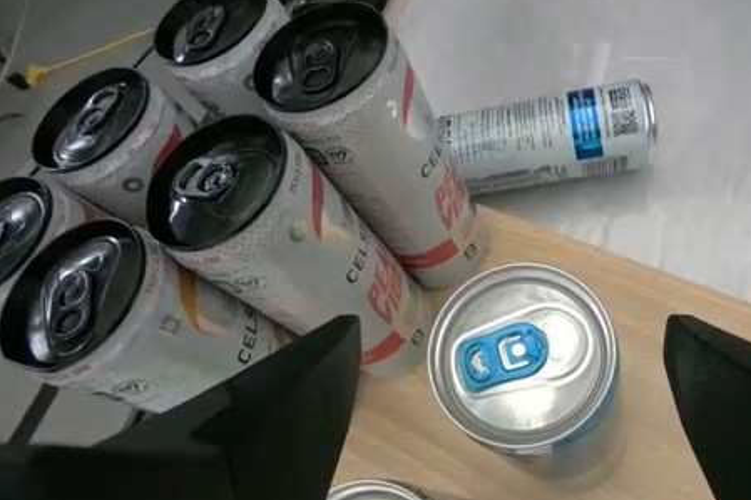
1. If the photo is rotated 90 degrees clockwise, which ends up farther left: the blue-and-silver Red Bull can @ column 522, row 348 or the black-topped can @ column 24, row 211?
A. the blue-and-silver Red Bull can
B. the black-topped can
A.
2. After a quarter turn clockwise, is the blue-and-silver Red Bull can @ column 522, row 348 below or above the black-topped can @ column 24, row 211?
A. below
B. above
A.
